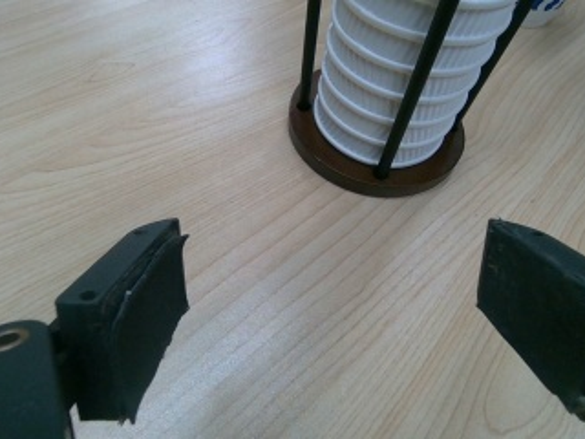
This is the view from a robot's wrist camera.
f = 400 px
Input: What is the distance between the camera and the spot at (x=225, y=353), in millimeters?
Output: 168 mm.
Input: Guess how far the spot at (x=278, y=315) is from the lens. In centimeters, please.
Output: 18 cm.
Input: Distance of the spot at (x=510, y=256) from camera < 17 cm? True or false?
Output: True.
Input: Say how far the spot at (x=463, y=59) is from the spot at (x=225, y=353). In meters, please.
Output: 0.16 m.
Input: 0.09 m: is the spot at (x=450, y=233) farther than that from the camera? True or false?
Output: True.
